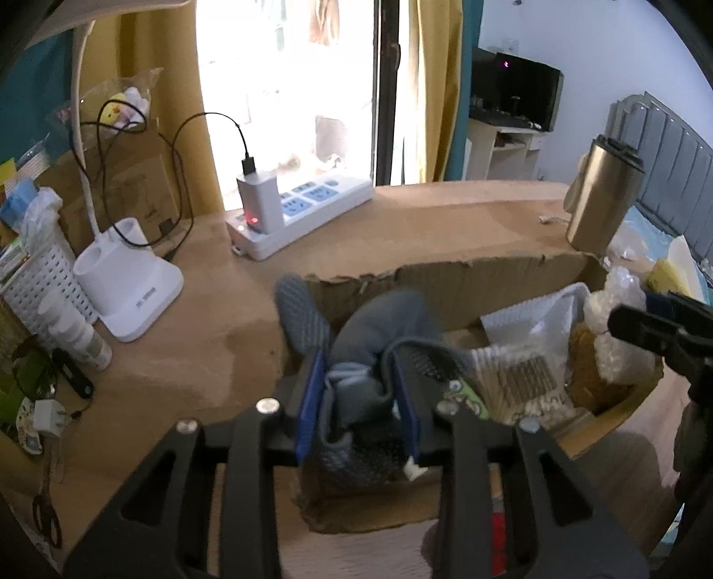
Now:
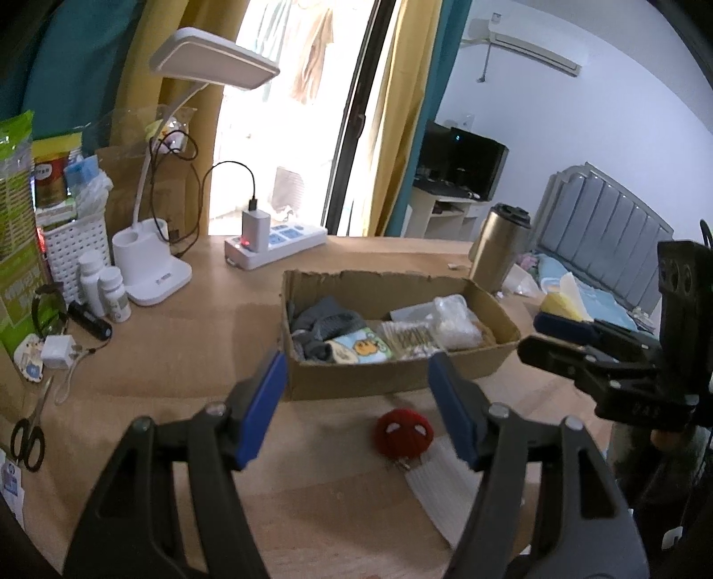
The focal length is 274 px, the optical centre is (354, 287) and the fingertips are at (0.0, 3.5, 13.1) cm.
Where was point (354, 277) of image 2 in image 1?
[421, 271]
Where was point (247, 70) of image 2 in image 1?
out of view
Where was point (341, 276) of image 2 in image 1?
[397, 277]
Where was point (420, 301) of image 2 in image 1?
[526, 296]
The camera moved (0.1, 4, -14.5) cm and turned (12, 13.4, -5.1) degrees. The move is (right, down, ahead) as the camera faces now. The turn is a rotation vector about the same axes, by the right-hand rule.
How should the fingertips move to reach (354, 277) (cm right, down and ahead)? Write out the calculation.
Same point in image 1: (421, 271)
Lens distortion: small
Corrected for the turn = (421, 271) rotated by (-12, -13.4, 5.1) degrees = (354, 332)
Shift in y = 332 - 277 = 55 px
Pixels from centre = 332 - 287 = 45 px
Depth = (focal length × move down - pixels from centre × move ahead) / shift = (274 × 4 - 45 × (-14.5)) / 55 = (1096 - (-652.5)) / 55 = 1748.5 / 55 = 31.8 cm
Right of the camera = (x - centre x) × depth / focal length = (354 - 354) × 31.8 / 274 = 0.0 cm
Down from the camera = (y - centre y) × depth / focal length = (277 - 287) × 31.8 / 274 = -1.2 cm
Offset = (right, down, depth) - fingertips = (0.0, -1.2, 31.8) - (0.0, 3.5, 13.1) = (0.0, -4.7, 18.7) cm
Would the fingertips close on that exact spot? no
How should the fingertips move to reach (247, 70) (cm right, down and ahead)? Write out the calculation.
Same point in image 1: out of view, so can't triangulate
Depth by eye ≈ 18.4 cm
Right of the camera ≈ -10.2 cm
Down from the camera ≈ -20.8 cm
Offset = (right, down, depth) - fingertips = (-10.2, -20.8, 18.4) - (0.0, 3.5, 13.1) = (-10.2, -24.3, 5.3) cm
Would the fingertips close on that exact spot? no
